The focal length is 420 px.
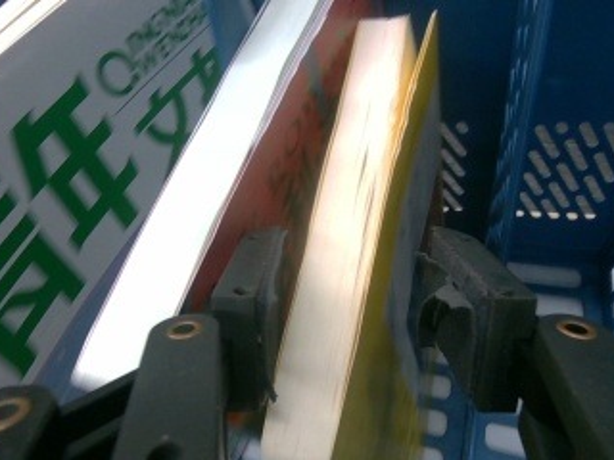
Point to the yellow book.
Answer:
[371,192]

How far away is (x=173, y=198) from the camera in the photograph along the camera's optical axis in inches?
3.68

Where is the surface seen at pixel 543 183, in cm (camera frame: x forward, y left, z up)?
(24.9, -14.4, 2.9)

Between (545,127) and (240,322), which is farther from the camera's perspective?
(545,127)

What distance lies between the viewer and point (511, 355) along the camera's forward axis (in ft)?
0.238

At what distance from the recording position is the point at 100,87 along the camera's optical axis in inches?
5.71

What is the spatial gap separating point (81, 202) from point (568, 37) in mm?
206

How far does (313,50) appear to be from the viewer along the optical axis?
0.121 meters

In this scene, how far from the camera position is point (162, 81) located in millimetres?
165

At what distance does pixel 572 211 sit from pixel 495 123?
9.4cm

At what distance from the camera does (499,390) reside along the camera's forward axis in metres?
0.074

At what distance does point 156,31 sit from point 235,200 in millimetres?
100

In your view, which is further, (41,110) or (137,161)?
(137,161)

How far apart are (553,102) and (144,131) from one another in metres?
0.190

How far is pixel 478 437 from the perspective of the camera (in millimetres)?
260

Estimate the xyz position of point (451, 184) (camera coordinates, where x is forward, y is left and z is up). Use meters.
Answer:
(0.272, -0.095, 0.030)

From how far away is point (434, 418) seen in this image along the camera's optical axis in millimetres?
272

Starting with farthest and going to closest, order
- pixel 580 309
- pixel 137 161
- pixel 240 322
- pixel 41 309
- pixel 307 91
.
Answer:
pixel 580 309 → pixel 137 161 → pixel 41 309 → pixel 307 91 → pixel 240 322

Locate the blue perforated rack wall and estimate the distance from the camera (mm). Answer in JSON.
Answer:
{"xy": [582, 144], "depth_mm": 218}
